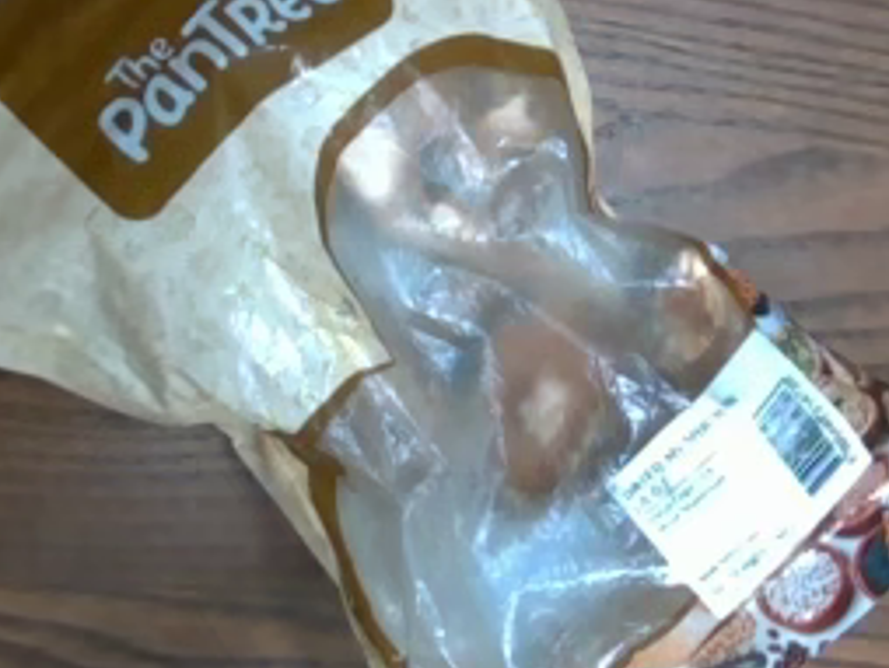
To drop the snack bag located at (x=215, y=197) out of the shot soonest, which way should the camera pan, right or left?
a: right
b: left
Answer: a: right
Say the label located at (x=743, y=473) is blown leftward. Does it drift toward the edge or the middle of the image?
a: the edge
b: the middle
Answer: b: the middle
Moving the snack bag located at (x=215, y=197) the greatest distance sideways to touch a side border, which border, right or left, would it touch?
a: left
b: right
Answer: b: right
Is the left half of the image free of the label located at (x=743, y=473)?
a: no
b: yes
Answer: b: yes
